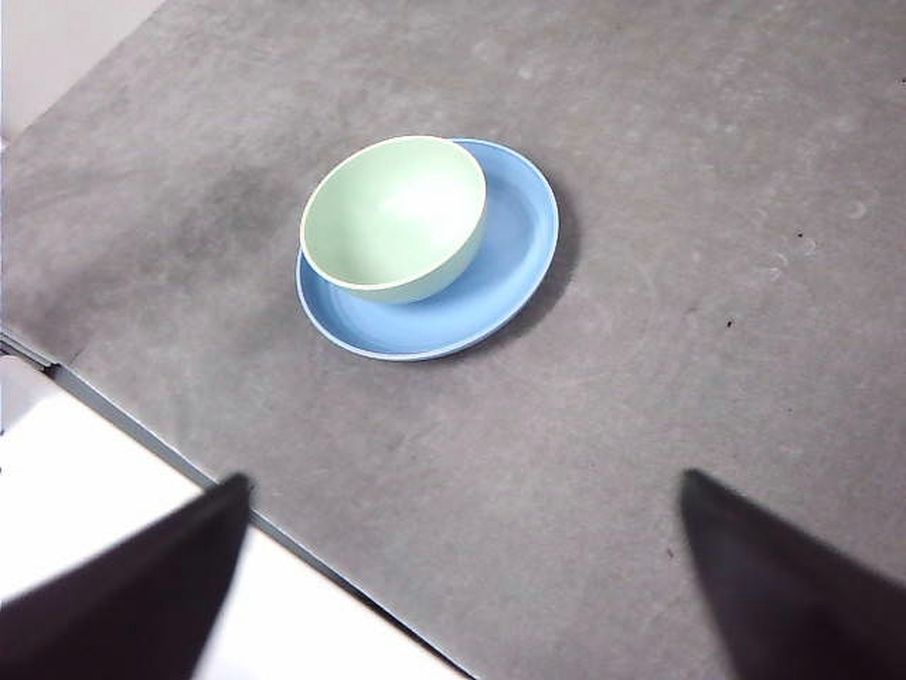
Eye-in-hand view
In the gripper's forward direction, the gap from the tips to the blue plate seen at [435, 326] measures 31.3 cm.
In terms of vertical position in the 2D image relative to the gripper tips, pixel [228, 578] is further down.
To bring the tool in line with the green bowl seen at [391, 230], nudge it left.
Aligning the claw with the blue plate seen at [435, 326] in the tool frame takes 2.0 cm left and 8.1 cm down.
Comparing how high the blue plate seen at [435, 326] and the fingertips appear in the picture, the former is higher.
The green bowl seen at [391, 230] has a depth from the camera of 48.9 cm.
